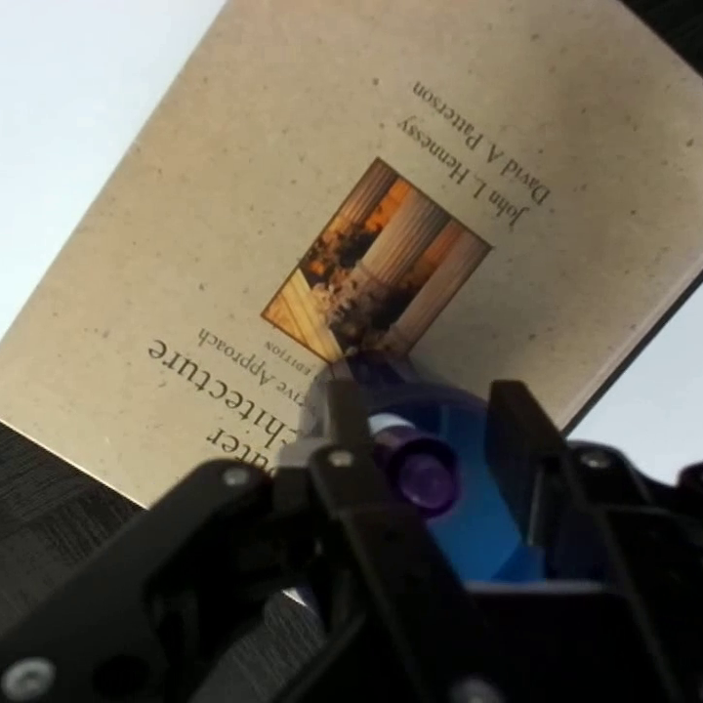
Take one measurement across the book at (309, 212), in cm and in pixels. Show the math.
True span ~ 18.8 cm
Edge pixels: (156, 109), (589, 400)
Span in pixels = sqrt((589 - 156)**2 + (400 - 109)**2) = 522 px
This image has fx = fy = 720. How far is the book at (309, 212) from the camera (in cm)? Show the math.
Depth = focal length * true span / span in pixels = 720 * 18.8 / 522 = 25.9 cm
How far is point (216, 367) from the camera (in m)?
0.259
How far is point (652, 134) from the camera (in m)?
0.245
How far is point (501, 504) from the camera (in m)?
0.202
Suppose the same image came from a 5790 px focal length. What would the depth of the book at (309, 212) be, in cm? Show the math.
Depth = focal length * true span / span in pixels = 5790 * 18.8 / 522 = 208.5 cm
